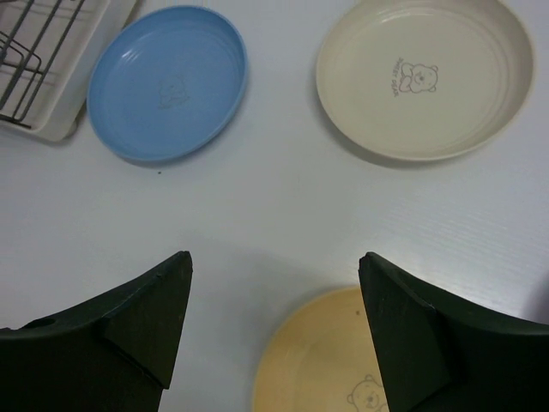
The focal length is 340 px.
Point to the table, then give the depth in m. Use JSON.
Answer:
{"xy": [283, 215], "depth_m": 0.338}

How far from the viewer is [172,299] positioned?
0.401 feet

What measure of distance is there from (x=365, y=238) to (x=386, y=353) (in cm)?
20.8

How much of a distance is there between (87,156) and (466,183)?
41.9 centimetres

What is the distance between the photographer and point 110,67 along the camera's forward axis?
417 mm

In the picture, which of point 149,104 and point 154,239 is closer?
point 154,239

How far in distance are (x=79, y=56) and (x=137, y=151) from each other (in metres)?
0.14

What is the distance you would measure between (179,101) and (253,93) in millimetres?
90

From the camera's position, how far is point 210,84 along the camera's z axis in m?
0.39

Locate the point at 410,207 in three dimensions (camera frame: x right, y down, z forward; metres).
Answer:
(0.121, -0.003, 0.315)

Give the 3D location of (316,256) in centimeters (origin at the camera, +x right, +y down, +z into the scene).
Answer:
(3.4, 4.4, 32.1)

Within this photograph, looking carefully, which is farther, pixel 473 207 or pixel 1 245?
pixel 1 245

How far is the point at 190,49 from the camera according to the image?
0.41m

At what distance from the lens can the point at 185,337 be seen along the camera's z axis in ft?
1.07

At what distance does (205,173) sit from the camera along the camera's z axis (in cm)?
36.7

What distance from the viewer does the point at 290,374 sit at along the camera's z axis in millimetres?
293

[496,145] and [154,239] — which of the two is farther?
[154,239]

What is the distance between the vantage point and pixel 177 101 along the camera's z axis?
395 millimetres
